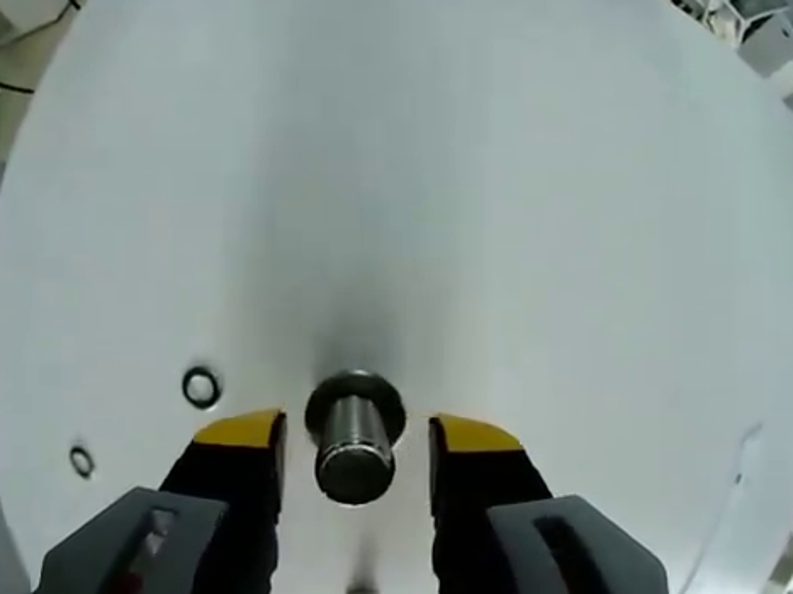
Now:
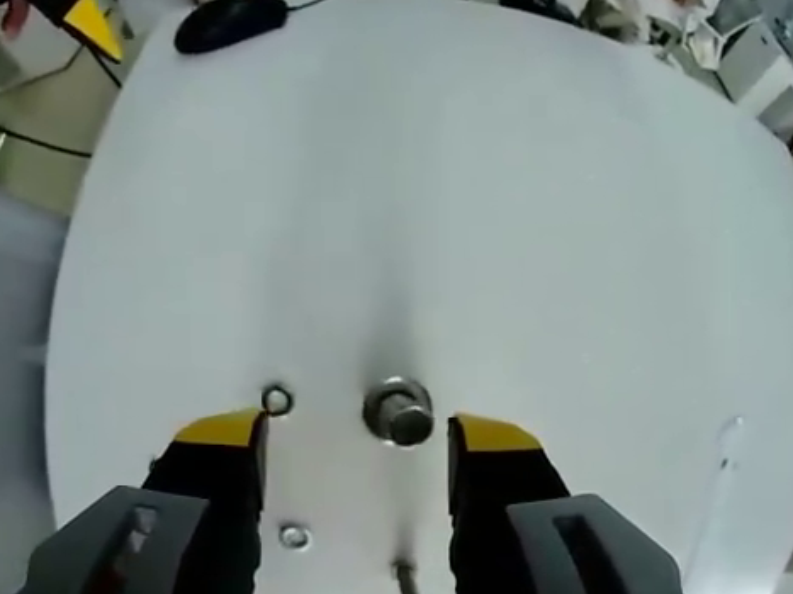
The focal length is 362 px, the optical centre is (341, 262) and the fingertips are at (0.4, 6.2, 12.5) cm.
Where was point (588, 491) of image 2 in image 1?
[570, 492]
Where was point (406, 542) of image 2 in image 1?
[367, 564]
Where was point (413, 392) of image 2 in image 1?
[378, 391]
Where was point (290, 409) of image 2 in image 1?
[218, 396]
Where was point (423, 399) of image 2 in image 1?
[391, 398]
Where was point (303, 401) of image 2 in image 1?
[237, 390]
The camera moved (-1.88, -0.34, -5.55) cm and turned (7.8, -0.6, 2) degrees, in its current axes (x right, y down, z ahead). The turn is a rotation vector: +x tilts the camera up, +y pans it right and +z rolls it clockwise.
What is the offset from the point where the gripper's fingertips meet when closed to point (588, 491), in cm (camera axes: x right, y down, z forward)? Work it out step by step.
Same point in image 1: (570, 492)
Lens distortion: too large to triangulate
Estimated depth ≈ 16.1 cm
Right of the camera ≈ 16.4 cm
Down from the camera ≈ 15.2 cm
From the fingertips = (right, down, depth) − fingertips = (16.4, 15.2, 16.1) − (0.4, 6.2, 12.5) = (16.0, 9.0, 3.6) cm
Would the fingertips close on that exact spot? no
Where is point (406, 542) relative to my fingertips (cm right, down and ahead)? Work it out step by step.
Same point in image 1: (367, 564)
Lens distortion: too large to triangulate
Estimated depth ≈ 16.2 cm
Right of the camera ≈ 3.8 cm
Down from the camera ≈ 16.3 cm
From the fingertips = (right, down, depth) − fingertips = (3.8, 16.3, 16.2) − (0.4, 6.2, 12.5) = (3.4, 10.1, 3.7) cm
Would the fingertips close on that exact spot? no
